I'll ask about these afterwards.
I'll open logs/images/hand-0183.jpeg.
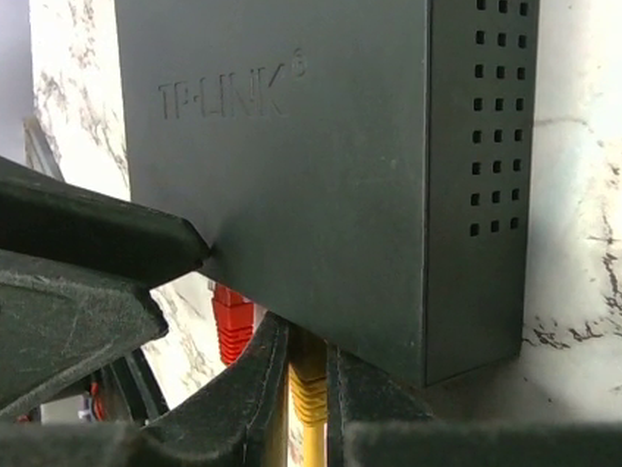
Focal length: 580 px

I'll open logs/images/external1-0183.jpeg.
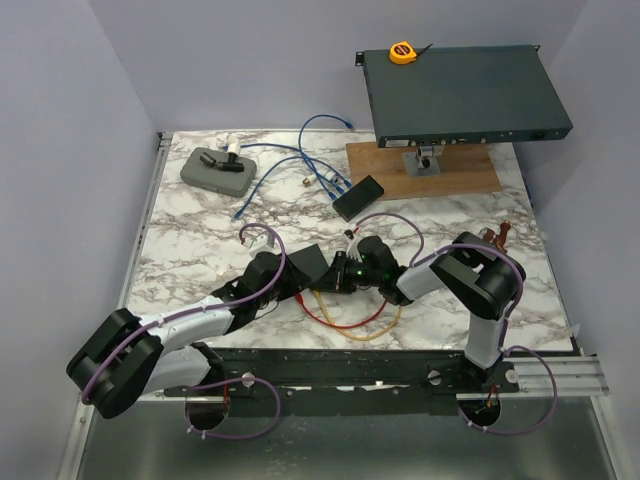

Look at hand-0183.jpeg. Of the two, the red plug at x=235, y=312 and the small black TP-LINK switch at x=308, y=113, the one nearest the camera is the small black TP-LINK switch.
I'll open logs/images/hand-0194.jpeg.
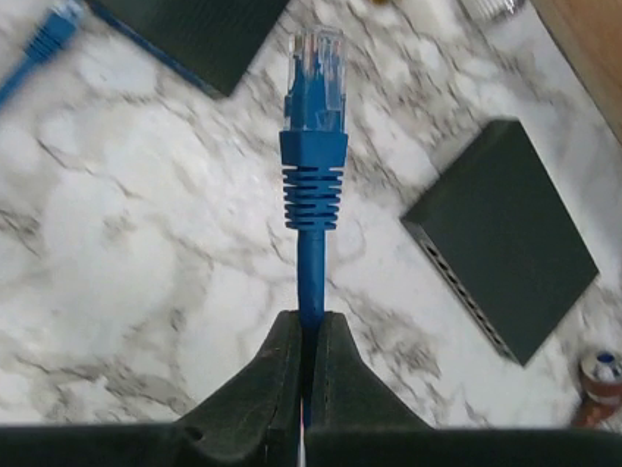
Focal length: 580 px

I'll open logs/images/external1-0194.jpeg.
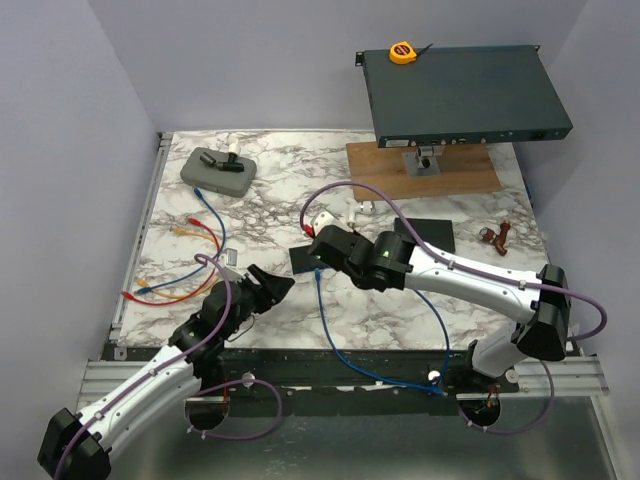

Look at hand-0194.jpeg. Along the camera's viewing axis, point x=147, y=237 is 307 mm out.
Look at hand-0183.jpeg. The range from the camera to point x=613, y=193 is 86 mm.
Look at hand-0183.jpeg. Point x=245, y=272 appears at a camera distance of 141 mm.
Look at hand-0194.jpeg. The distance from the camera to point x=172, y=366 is 326 mm.
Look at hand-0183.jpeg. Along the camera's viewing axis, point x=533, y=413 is 104 mm out.
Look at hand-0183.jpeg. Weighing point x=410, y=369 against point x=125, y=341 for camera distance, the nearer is point x=410, y=369.
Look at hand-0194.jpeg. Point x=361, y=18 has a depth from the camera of 335 mm.
